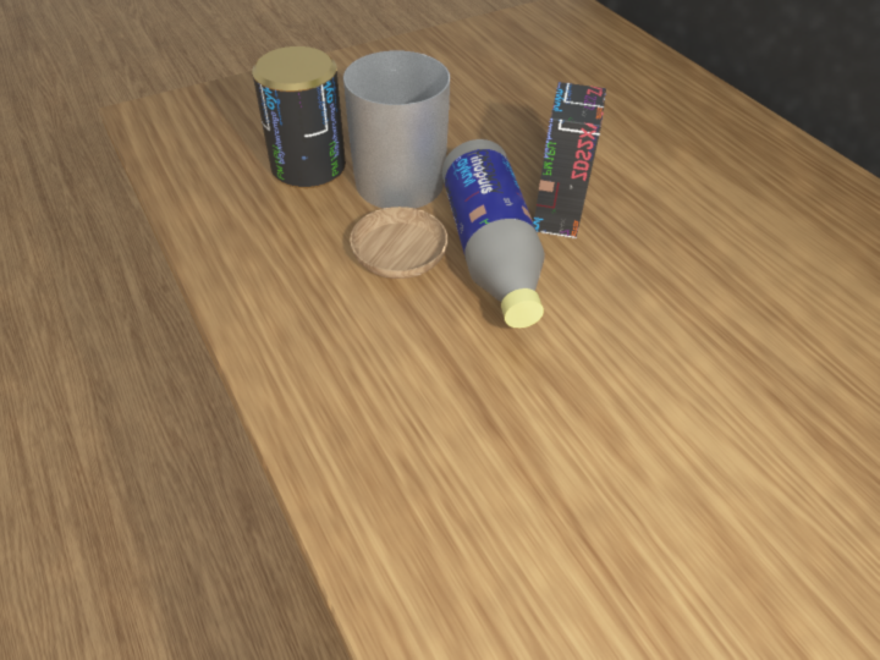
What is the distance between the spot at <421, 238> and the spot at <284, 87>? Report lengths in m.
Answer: ~0.173 metres
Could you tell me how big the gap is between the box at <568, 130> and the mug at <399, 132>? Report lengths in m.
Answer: ~0.091 metres
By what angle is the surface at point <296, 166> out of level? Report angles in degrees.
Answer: ~90°
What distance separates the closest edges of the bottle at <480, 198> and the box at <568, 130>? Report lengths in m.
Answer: ~0.012 metres
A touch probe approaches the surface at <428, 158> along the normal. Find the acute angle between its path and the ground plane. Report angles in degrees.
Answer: ~1°
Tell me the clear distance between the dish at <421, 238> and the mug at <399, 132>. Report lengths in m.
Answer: ~0.013 metres
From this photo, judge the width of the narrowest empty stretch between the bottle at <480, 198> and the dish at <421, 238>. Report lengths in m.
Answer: ~0.010 metres
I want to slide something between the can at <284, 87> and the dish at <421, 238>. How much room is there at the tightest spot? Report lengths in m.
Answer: ~0.074 metres
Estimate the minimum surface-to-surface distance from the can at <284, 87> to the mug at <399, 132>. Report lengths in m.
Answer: ~0.011 metres
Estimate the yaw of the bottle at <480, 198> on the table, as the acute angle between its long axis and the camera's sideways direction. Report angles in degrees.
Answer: ~80°
